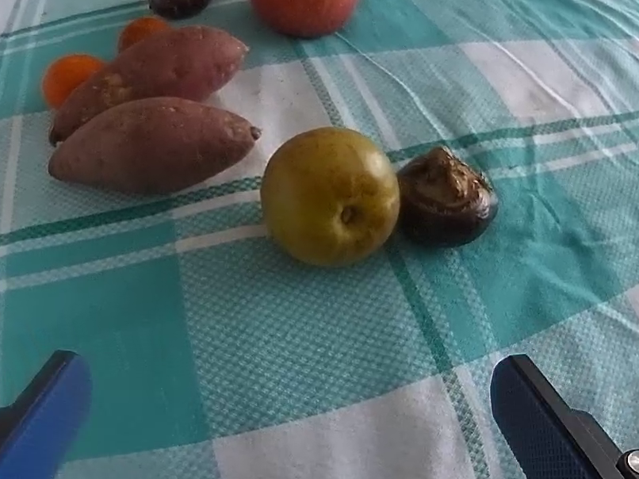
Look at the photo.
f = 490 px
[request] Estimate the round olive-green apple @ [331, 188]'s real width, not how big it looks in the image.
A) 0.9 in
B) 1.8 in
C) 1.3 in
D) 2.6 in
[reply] B) 1.8 in
